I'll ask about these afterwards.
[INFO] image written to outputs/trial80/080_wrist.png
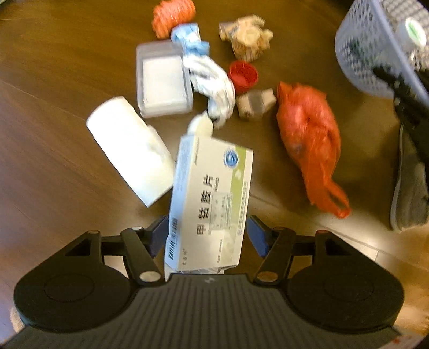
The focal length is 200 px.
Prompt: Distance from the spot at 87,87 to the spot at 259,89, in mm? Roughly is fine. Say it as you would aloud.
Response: two hundred two millimetres

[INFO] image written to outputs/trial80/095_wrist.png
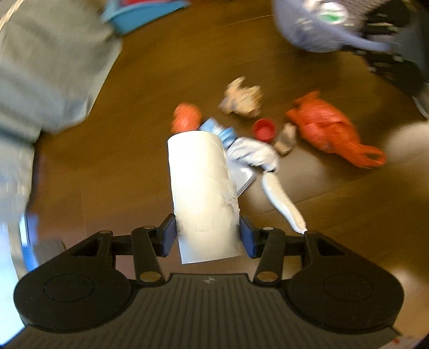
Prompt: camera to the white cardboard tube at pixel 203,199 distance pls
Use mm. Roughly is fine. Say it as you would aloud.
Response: one hundred thirty-three millimetres

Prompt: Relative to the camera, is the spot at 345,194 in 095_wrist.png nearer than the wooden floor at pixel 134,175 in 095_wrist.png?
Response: yes

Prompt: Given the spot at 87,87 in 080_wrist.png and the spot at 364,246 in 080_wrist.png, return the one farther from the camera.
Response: the spot at 364,246 in 080_wrist.png

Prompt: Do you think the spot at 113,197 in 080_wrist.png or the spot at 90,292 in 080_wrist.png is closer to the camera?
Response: the spot at 90,292 in 080_wrist.png

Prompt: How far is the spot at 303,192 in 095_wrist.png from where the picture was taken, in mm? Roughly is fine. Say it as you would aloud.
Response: two hundred eighty-three millimetres

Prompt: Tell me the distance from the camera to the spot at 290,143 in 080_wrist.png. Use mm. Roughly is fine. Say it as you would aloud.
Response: one hundred ninety-six millimetres

